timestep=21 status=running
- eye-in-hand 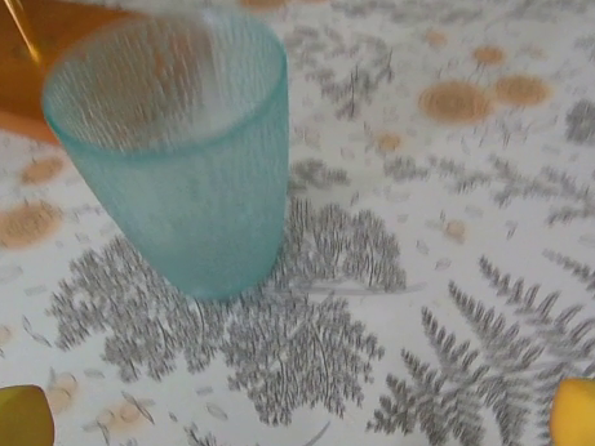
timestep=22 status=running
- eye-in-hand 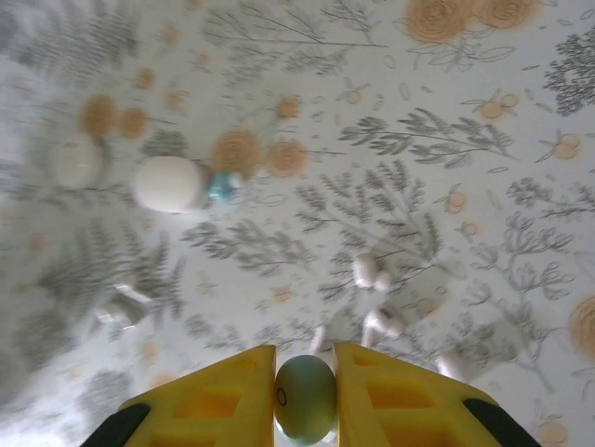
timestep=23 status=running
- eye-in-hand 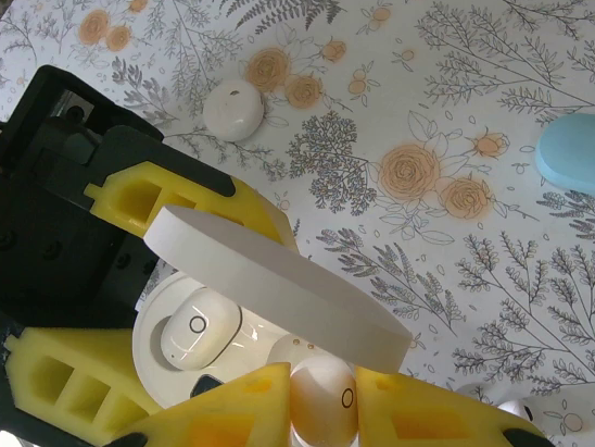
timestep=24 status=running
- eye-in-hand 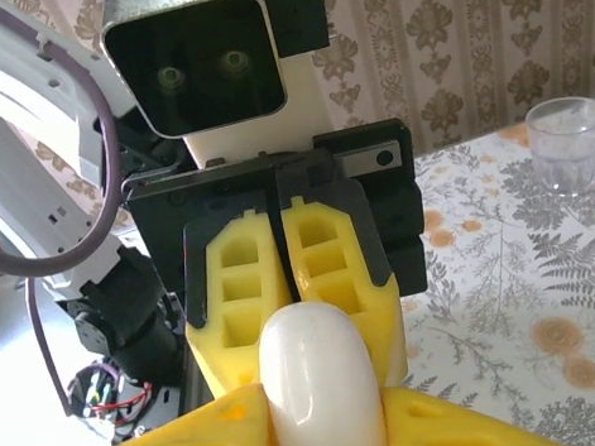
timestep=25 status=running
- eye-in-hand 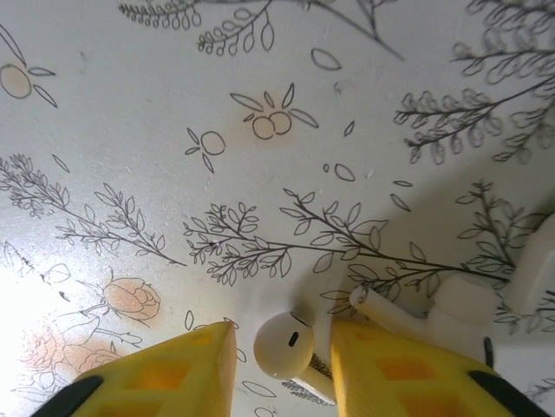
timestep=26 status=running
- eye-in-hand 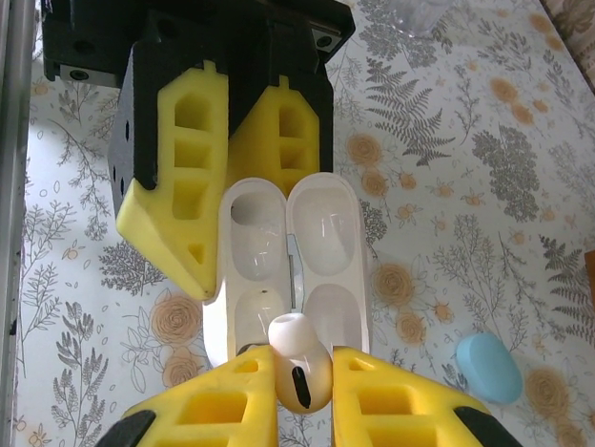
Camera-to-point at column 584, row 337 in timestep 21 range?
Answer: 0.197m
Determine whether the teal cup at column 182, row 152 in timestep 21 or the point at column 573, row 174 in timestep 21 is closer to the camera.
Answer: the teal cup at column 182, row 152 in timestep 21
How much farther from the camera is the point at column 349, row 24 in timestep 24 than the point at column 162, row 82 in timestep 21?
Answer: 0.495m
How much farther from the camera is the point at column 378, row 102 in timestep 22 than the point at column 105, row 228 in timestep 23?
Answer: 0.099m
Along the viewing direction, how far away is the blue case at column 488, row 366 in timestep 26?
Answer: 0.311m
